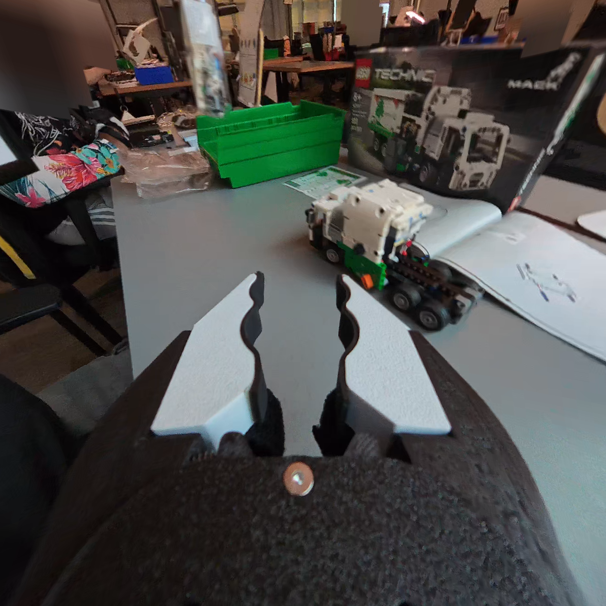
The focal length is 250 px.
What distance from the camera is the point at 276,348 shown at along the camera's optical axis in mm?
253

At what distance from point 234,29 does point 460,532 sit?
5.964 metres

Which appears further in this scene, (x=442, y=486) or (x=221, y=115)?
(x=221, y=115)

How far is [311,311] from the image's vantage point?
0.938 feet

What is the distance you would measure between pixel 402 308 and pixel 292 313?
0.119m

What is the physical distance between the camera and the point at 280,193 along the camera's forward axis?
513mm

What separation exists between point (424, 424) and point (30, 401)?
0.439m

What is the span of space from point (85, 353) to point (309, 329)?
1327 millimetres

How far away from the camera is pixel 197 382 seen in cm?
7.4

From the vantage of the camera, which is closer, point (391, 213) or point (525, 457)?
point (525, 457)

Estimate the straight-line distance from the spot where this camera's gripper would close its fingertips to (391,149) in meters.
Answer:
0.480

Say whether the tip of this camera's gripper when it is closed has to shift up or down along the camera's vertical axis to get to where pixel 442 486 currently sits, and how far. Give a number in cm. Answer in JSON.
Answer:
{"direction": "down", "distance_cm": 5.0}

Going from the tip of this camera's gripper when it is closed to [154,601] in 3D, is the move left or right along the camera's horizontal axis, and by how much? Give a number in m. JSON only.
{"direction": "left", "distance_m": 0.020}

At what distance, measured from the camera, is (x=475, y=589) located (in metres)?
0.038

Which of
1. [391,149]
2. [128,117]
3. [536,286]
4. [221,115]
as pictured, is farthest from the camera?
[128,117]

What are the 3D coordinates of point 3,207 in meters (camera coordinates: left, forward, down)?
(0.908, 0.772, -0.289)

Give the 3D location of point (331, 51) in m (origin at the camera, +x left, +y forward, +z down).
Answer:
(-0.518, 4.561, -4.504)

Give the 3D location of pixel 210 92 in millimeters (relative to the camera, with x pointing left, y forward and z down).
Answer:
(191, 526, -436)

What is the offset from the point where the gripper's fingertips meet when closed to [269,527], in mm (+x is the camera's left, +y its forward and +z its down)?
(5, -109, 53)

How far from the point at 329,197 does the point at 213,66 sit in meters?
0.457

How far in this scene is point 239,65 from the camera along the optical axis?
3.737ft

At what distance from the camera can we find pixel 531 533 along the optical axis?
0.045m

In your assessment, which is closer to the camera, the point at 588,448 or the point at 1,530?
the point at 588,448

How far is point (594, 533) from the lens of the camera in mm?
150

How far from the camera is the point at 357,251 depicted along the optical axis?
0.265 m

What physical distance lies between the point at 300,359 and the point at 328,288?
104 millimetres

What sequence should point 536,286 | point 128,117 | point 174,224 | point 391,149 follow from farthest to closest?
point 128,117 > point 391,149 > point 174,224 > point 536,286
